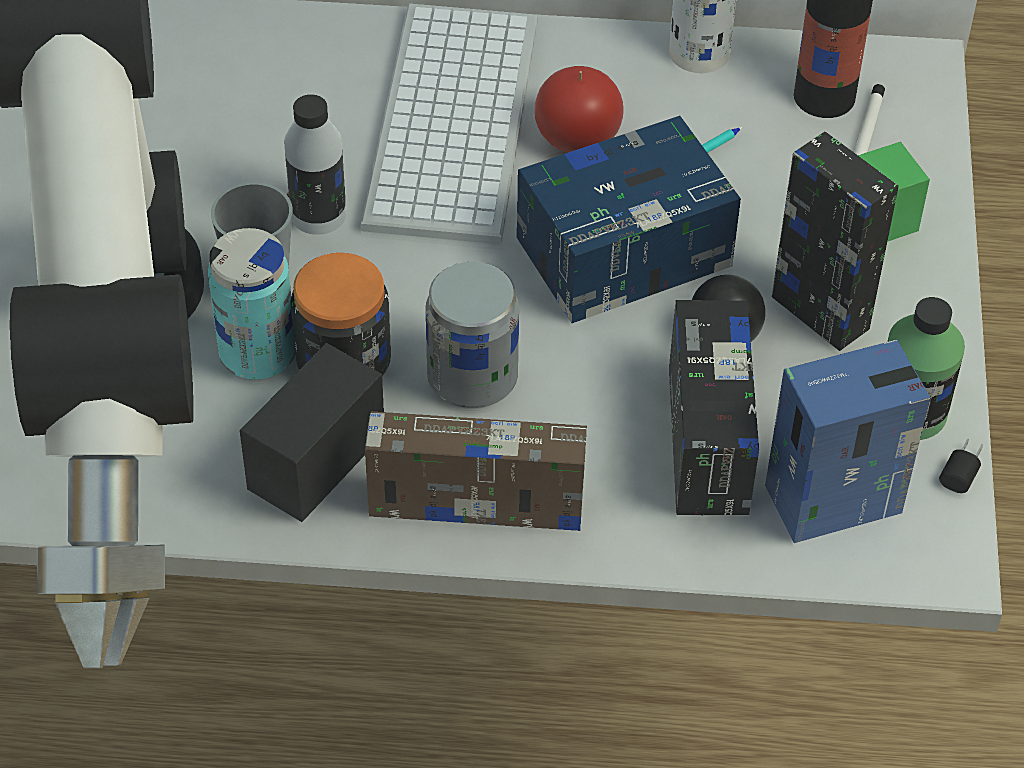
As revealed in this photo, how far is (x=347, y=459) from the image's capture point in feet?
6.40

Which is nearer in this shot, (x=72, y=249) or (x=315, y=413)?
(x=72, y=249)

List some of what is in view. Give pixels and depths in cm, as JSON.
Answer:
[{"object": "marker", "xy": [870, 119], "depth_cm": 222.2}, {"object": "jar", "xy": [251, 303], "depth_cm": 194.2}]

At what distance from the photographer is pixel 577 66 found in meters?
2.18

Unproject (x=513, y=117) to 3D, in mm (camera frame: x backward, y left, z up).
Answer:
(-2215, -1, 254)

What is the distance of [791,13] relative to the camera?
2338mm

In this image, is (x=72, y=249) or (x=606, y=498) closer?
(x=72, y=249)

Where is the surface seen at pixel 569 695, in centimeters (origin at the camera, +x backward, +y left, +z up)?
(-285.4, -7.1, -38.2)

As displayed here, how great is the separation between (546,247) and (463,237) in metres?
0.10

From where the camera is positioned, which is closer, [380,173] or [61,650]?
[380,173]

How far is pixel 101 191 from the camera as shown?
5.397ft

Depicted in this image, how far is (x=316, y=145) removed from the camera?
205.5 centimetres

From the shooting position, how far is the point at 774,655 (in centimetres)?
289.4

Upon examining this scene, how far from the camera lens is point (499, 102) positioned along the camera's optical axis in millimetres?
2223

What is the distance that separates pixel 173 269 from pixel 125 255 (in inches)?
14.97

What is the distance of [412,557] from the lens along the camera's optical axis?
75.25 inches

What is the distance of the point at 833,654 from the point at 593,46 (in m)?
0.95

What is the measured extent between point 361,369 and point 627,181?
309 mm
